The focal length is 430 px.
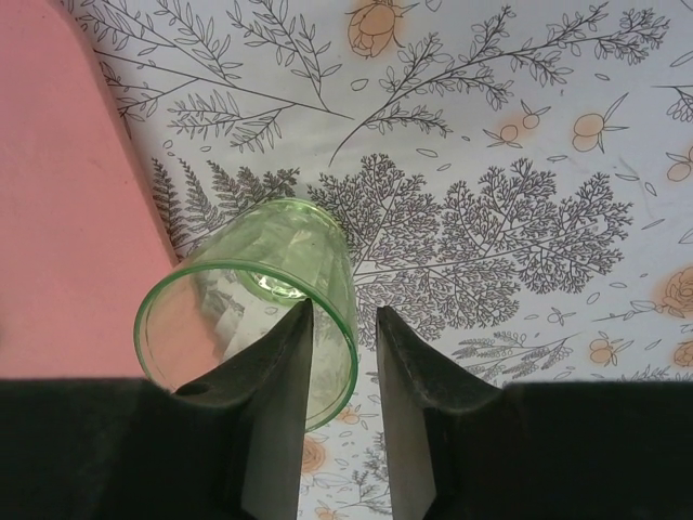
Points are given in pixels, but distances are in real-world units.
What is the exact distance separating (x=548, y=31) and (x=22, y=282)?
0.27 m

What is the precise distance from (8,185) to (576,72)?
0.25m

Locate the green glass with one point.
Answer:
(244, 287)

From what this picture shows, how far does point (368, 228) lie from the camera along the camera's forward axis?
19.6 cm

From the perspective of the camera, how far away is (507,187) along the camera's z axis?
18.1 centimetres

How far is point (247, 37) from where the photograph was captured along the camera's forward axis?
0.16 meters

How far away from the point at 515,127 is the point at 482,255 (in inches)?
2.30

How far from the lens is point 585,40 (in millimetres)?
153

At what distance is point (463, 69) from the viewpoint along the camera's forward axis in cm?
16.1

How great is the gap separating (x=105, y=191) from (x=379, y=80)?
5.22 inches

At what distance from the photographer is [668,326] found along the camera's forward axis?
0.21m

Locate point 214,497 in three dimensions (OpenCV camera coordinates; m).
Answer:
(-0.017, 0.030, 0.052)

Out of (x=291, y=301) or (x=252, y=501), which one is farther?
(x=291, y=301)

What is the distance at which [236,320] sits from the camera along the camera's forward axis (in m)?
0.23

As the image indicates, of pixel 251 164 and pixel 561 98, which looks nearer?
pixel 561 98

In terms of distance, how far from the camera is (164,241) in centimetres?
20.2

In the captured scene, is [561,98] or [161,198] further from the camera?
[161,198]

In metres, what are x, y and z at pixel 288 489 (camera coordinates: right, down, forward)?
(-0.013, 0.049, 0.089)
